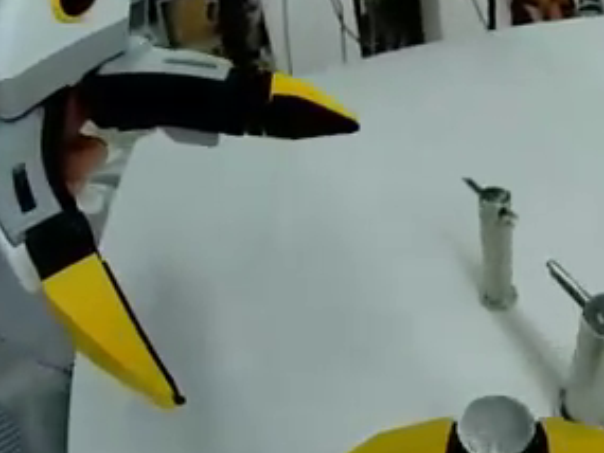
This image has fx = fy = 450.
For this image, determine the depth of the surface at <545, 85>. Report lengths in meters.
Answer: 0.370 meters
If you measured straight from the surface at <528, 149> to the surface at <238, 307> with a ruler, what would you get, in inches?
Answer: 8.9 inches
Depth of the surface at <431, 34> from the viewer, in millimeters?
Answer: 1963 millimeters
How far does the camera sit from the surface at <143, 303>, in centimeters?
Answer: 28.1 centimeters
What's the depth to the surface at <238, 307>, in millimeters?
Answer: 251 millimeters
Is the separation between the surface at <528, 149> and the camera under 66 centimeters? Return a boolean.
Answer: True
